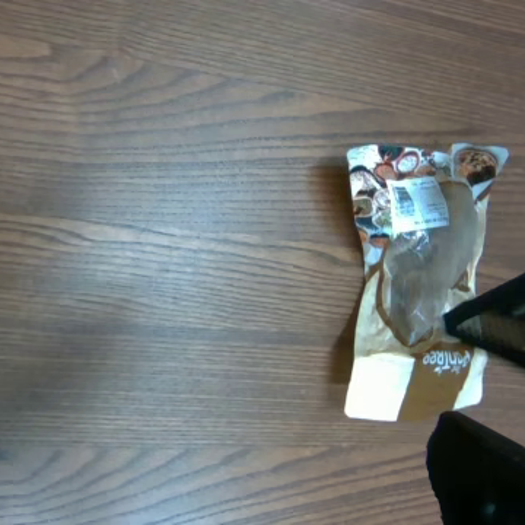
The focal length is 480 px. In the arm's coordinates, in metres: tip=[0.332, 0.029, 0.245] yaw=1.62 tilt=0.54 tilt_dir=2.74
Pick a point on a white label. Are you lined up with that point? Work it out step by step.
White label: pixel (419, 203)
Going straight down, the gripper lands at: (109, 318)
Gap right in the picture ≈ 0.231 m
Gap up in the picture ≈ 0.090 m
Picture right, in the arm's axes = (cos(yaw), sin(yaw)) = (cos(1.62), sin(1.62)) = (-0.049, 0.999)
Picture up, in the arm's axes = (-sin(yaw), cos(yaw)) = (-0.999, -0.049)
Move = gap right × picture right + gap up × picture up = 0.231 × (-0.049, 0.999) + 0.090 × (-0.999, -0.049) = (-0.101, 0.226) m
Target = tip + move = (0.332, 0.029) + (-0.101, 0.226) = (0.231, 0.255) m
Length of the move = √((-0.101)² + 0.226²) = 0.248 m
Lined up (within 0.02 m)? 0.248 ≥ 0.02, so no
